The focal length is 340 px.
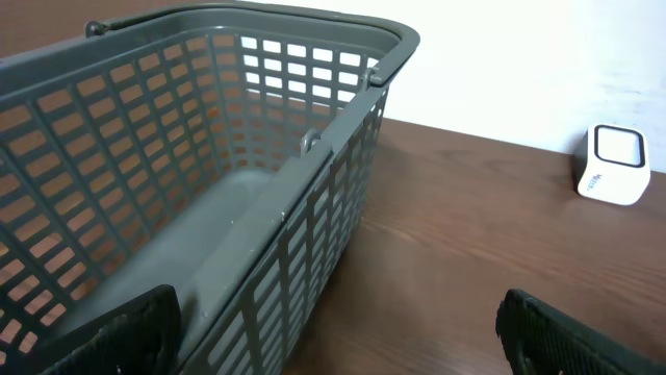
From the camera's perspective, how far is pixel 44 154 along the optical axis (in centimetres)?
29.0

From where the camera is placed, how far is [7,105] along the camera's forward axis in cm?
26.2

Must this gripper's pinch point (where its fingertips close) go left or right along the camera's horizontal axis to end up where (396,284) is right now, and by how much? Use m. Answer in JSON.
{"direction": "right", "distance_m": 0.079}

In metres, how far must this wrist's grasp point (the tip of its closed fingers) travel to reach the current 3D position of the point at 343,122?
0.117

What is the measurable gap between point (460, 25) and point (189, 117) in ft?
1.607

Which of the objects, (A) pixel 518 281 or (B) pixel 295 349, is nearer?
(B) pixel 295 349

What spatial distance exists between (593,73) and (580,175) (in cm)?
17.7

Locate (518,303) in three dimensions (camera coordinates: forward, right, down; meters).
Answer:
(0.086, 0.047, 0.030)

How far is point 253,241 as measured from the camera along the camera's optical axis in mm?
123

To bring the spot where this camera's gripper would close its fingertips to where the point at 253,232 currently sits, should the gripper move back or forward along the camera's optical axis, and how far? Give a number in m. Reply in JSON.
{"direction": "forward", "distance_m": 0.030}

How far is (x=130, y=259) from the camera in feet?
1.336

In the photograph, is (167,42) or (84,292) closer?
(84,292)

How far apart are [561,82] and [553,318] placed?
66.9cm

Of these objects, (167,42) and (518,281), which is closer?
(167,42)

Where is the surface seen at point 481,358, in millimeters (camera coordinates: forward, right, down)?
(362, 157, 184)

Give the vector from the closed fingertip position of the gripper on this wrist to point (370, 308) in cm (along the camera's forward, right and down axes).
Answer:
(30.8, 4.3, 11.0)

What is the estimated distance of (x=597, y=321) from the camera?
0.397m

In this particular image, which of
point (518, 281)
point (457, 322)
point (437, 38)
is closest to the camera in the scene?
point (457, 322)

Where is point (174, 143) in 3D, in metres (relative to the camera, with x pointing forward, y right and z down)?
(0.431, -0.206, -0.058)

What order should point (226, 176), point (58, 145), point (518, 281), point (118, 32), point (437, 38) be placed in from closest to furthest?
point (58, 145) → point (118, 32) → point (518, 281) → point (226, 176) → point (437, 38)

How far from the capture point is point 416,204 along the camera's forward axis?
544mm

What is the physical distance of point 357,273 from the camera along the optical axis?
1.448 feet

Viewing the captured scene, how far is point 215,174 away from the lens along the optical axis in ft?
1.722

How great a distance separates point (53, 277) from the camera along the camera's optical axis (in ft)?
1.045

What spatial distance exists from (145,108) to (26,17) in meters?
0.823

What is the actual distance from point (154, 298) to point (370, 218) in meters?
0.442

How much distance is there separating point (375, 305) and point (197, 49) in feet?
1.294
